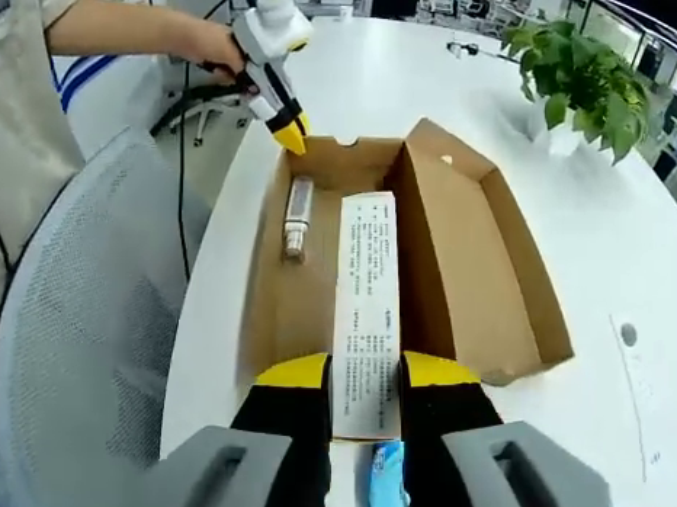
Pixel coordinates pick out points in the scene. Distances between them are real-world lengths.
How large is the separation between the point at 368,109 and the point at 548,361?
21.85 inches

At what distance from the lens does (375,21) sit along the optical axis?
119.1cm

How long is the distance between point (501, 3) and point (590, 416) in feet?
21.799

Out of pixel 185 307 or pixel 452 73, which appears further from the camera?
pixel 452 73

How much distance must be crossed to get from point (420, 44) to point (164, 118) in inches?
74.02

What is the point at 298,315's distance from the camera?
0.318 m

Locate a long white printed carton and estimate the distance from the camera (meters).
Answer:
[368, 307], 0.127 meters

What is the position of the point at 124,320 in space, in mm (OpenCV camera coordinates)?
(-241, 81, 277)

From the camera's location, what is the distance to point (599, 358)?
0.271 metres

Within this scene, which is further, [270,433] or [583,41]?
[583,41]

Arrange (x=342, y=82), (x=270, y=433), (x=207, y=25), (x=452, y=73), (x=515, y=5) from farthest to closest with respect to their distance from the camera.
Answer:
(x=515, y=5) > (x=452, y=73) > (x=342, y=82) > (x=207, y=25) > (x=270, y=433)

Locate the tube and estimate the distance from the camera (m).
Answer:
(294,215), 0.360 m

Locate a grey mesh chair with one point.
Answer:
(74,358)

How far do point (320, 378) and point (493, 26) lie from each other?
599.9cm

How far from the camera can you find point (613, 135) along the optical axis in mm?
359

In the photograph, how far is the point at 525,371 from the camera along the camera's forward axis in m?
0.237

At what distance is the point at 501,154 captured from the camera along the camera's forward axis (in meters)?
0.509

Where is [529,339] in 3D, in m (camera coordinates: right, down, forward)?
(0.205, 0.100, 0.279)

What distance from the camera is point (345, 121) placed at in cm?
55.0

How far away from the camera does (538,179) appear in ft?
1.547
